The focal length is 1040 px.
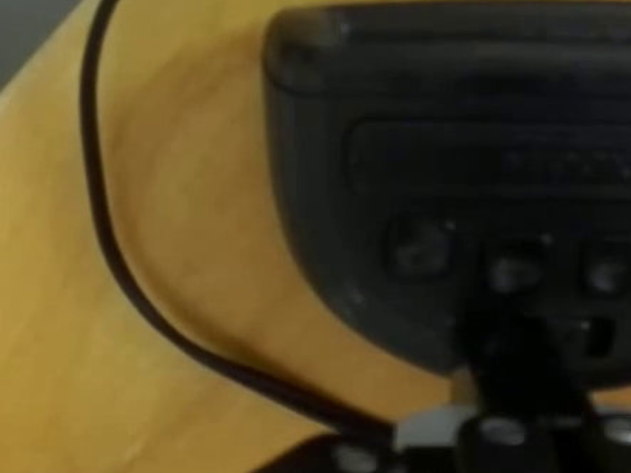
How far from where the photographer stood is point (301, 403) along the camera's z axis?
21.3 cm

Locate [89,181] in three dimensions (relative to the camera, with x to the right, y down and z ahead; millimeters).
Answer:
(-45, -11, 205)

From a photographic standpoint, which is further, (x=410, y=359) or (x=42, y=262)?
(x=42, y=262)

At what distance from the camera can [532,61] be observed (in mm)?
160

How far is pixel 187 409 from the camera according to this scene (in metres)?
0.217

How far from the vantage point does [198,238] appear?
0.685ft

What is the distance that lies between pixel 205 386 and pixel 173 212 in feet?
0.122

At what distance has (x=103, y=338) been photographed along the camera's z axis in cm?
21.4

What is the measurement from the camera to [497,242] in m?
0.167

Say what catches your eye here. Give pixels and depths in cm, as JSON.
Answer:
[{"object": "alarm clock", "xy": [583, 84], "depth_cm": 16.0}]

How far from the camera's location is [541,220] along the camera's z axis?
0.544ft

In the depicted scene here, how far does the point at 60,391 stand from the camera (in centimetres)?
21.7

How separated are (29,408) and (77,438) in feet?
0.039

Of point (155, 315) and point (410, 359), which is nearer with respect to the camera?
point (410, 359)

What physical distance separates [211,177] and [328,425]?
0.056 m

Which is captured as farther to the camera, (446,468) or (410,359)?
(410,359)

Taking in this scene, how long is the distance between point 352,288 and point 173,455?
0.230 ft

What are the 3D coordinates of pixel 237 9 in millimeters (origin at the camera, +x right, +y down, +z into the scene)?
(-15, -43, 199)
